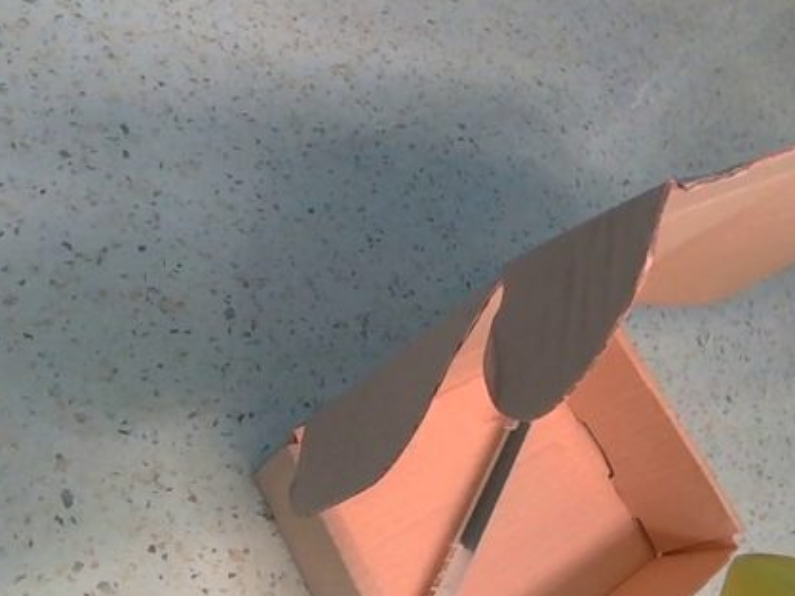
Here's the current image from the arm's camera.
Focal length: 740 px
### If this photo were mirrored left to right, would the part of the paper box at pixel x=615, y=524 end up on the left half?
Yes.

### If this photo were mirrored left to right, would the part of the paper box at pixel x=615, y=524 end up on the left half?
Yes.

